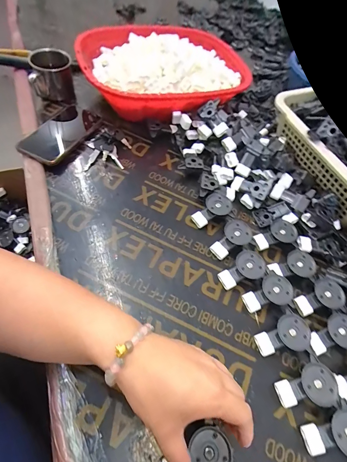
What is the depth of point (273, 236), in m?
0.42
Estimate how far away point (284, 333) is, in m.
0.33
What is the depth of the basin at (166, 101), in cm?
57.6
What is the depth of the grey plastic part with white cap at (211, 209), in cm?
43.5
